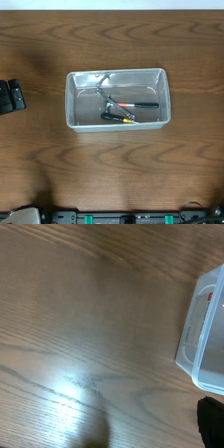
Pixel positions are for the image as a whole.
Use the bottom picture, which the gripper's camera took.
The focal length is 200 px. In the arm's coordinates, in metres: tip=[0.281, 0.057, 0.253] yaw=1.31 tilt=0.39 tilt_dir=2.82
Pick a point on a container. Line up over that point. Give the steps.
Container: at (198, 342)
Going straight down, the gripper lands at: (95, 345)
Offset right in the picture ≈ 0.133 m
Offset up in the picture ≈ 0.017 m
Picture right, in the arm's axes = (cos(yaw), sin(yaw)) = (cos(1.31), sin(1.31)) = (0.258, 0.966)
Picture up, in the arm's axes = (-sin(yaw), cos(yaw)) = (-0.966, 0.258)
Move = offset right · picture right + offset up · picture up = 0.133 · (0.258, 0.966) + 0.017 · (-0.966, 0.258) = (0.018, 0.133) m
Target = tip + move = (0.281, 0.057) + (0.018, 0.133) = (0.299, 0.190) m
Length of the move = √(0.018² + 0.133²) = 0.134 m
Lined up before the move (within 0.02 m)? 0.134 ≥ 0.02, so no
